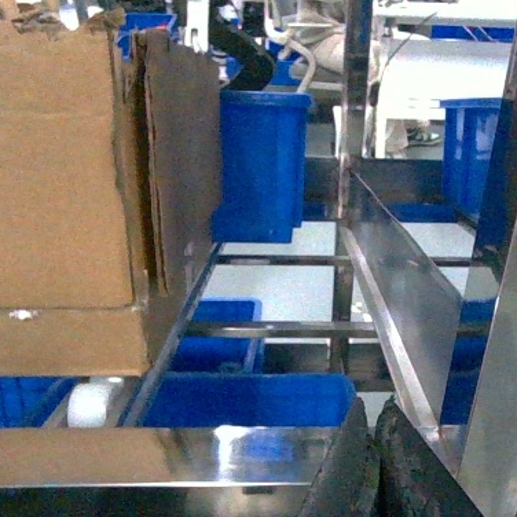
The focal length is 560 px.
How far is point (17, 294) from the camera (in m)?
0.318
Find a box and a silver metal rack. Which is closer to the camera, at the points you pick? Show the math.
Box: at (24, 219), depth ~ 30.3 cm
Silver metal rack: at (47, 480), depth ~ 27.5 cm
Comparison: 27.5 < 30.3
Closer to the camera: silver metal rack
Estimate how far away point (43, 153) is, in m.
0.292
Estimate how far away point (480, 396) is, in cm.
24.9
